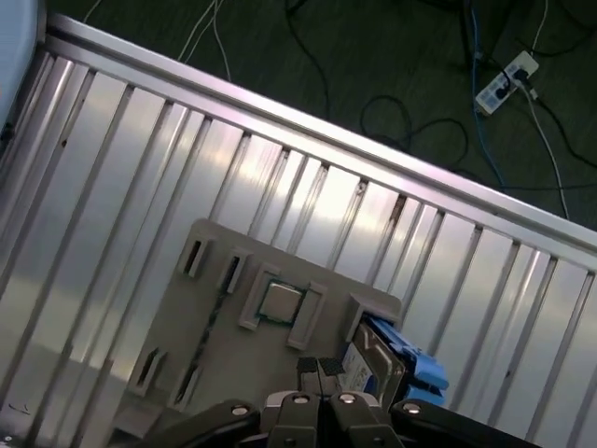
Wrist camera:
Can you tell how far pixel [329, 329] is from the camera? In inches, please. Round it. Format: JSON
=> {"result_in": 13}
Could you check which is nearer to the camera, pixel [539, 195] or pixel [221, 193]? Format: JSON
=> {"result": "pixel [221, 193]"}
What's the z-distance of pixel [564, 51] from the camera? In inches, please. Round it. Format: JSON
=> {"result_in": 48}
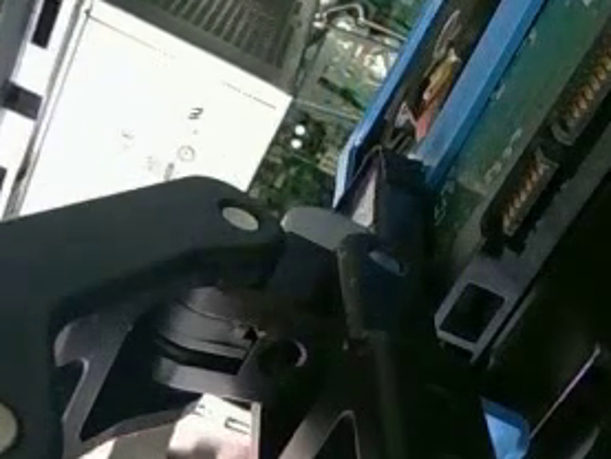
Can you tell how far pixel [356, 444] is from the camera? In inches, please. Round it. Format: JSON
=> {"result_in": 3}
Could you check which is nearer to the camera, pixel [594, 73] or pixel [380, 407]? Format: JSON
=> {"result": "pixel [380, 407]"}
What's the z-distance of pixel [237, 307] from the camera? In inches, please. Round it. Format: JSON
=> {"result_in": 4}
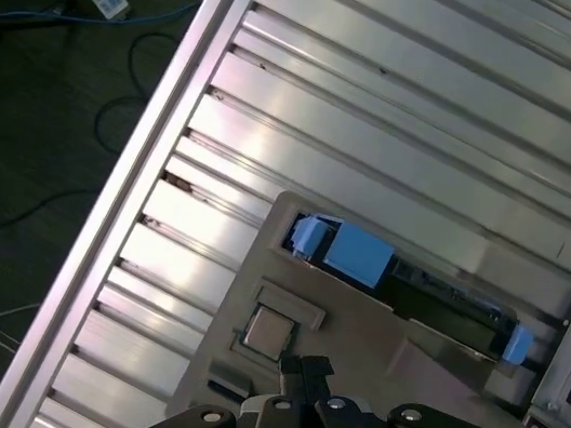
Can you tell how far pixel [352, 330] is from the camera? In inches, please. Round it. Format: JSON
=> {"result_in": 13}
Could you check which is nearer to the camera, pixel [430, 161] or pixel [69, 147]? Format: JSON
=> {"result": "pixel [430, 161]"}
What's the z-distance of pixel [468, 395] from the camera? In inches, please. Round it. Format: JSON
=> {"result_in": 9}
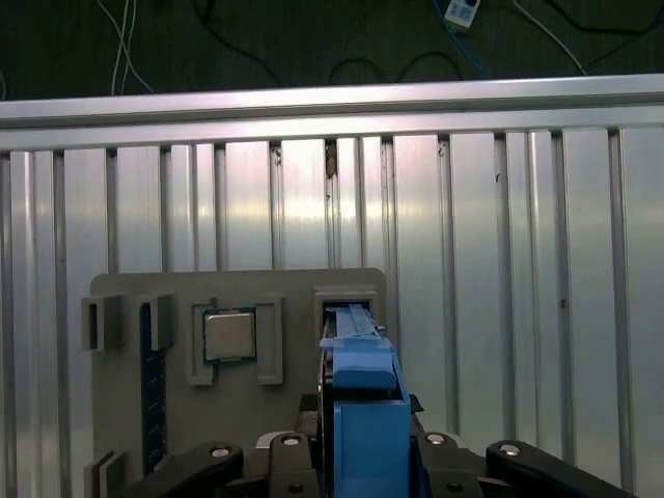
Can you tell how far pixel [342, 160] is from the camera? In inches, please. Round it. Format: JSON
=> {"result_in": 12}
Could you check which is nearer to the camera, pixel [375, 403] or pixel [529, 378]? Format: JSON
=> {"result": "pixel [375, 403]"}
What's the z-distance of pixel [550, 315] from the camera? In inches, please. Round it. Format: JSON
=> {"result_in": 11}
